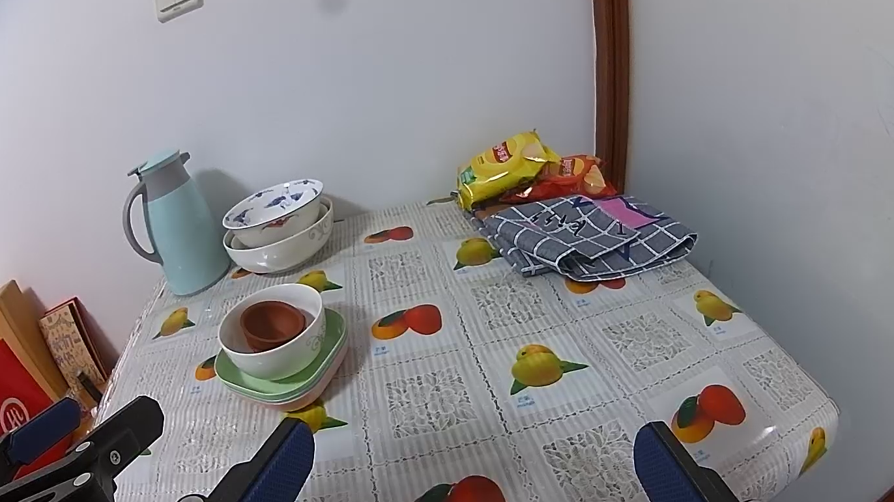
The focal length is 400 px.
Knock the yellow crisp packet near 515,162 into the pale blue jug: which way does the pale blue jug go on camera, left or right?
Left.
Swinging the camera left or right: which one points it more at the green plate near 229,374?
Left.
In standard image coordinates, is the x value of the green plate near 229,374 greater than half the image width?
No.
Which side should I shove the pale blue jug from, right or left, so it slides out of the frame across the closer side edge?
Right.
